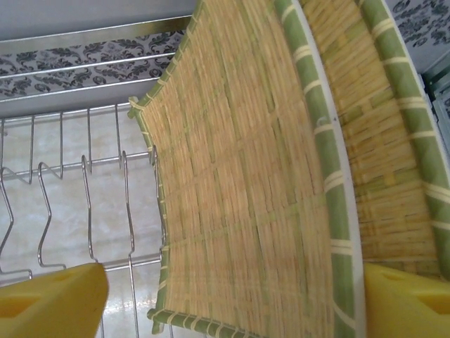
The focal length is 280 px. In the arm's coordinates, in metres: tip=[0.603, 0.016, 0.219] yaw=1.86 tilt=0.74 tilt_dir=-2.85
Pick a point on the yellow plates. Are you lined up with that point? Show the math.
Yellow plates: pixel (239, 177)
Going straight down, the gripper lands at: (225, 266)
Offset right in the image ≈ 0.008 m
Offset up in the image ≈ 0.049 m
Image right, in the arm's axes = (cos(yaw), sin(yaw)) = (cos(1.86), sin(1.86)) = (-0.285, 0.958)
Image up, in the arm's axes = (-sin(yaw), cos(yaw)) = (-0.958, -0.285)
Move = offset right × image right + offset up × image up = 0.008 × (-0.285, 0.958) + 0.049 × (-0.958, -0.285) = (-0.049, -0.006) m
New position = tip + move = (0.603, 0.016) + (-0.049, -0.006) = (0.554, 0.010) m
Length of the move = √((-0.049)² + (-0.006)²) = 0.049 m
Lined up (within 0.02 m)? 0.049 ≥ 0.02, so no
